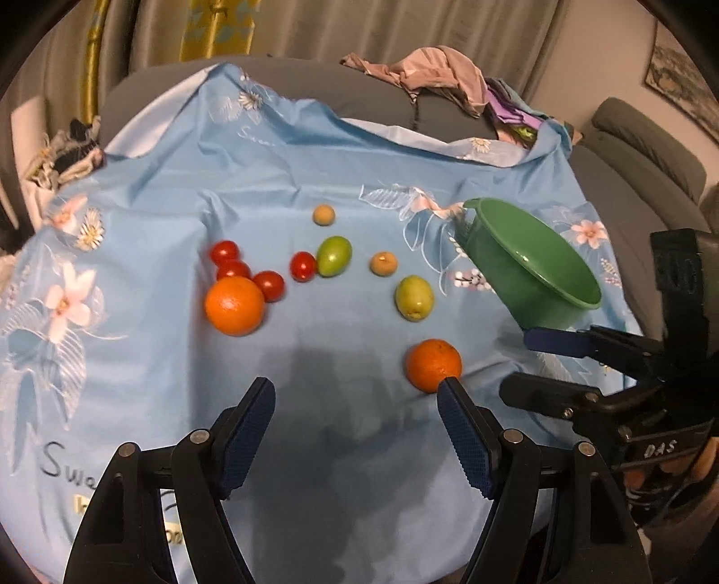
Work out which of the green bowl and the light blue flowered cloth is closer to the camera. The light blue flowered cloth.
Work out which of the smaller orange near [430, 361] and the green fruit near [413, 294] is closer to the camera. The smaller orange.
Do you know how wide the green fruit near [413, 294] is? Approximately 3.8 cm.
